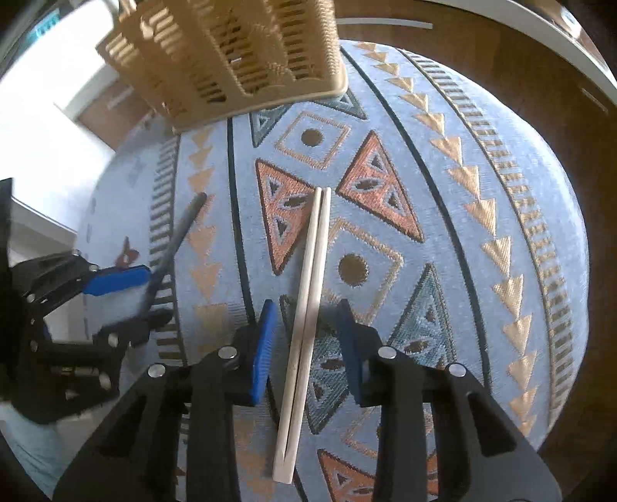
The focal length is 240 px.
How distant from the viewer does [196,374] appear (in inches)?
2.61

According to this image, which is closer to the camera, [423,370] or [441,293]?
[423,370]

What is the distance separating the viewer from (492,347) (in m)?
0.102

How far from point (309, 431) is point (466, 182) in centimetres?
18.9

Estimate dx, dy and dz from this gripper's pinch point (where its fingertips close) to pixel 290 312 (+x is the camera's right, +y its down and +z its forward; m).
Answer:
(-0.011, -0.001, 0.005)

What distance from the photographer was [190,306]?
14.9 centimetres

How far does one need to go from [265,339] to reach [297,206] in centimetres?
8.8

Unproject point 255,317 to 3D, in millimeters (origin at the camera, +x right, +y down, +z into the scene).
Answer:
(-31, 40, 137)

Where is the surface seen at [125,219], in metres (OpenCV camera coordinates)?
(-0.189, -0.033, 0.192)

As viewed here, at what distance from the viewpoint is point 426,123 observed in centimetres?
14.7

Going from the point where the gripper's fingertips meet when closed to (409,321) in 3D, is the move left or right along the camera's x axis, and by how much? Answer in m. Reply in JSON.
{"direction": "right", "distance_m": 0.055}

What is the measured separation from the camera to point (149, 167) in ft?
0.664

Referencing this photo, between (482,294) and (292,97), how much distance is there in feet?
0.677

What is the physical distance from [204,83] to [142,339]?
0.201m

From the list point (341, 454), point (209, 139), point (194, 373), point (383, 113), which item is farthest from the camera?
point (209, 139)

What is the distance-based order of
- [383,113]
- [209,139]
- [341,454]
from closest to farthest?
[341,454]
[383,113]
[209,139]

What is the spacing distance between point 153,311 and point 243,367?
127 millimetres

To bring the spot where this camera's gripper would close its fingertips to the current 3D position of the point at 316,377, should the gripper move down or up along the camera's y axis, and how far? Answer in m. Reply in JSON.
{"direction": "down", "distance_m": 0.035}

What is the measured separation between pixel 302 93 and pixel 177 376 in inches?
8.30

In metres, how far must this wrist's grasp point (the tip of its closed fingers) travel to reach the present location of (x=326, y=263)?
0.032

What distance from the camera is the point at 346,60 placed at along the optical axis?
18.3cm

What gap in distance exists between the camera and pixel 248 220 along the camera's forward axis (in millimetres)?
155

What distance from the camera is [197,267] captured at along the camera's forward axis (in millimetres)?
155

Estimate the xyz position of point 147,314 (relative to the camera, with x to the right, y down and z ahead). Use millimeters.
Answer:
(-130, 51, 156)

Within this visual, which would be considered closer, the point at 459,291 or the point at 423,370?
the point at 423,370

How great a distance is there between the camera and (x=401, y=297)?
0.123 meters

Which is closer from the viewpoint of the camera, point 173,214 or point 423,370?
point 423,370
